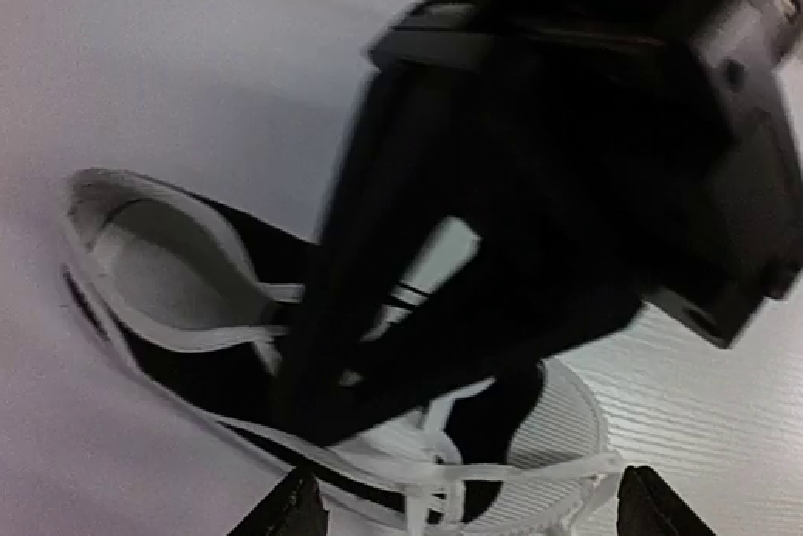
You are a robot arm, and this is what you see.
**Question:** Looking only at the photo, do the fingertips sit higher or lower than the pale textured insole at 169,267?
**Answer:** Lower

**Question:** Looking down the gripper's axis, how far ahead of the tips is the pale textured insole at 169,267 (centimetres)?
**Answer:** 10.3 cm

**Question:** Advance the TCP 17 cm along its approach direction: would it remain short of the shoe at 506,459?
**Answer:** Nope

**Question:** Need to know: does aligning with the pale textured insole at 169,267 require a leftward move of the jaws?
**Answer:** Yep

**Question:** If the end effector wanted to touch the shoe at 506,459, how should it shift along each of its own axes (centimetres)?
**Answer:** Right by 1.2 cm, down by 7.9 cm, forward by 7.6 cm

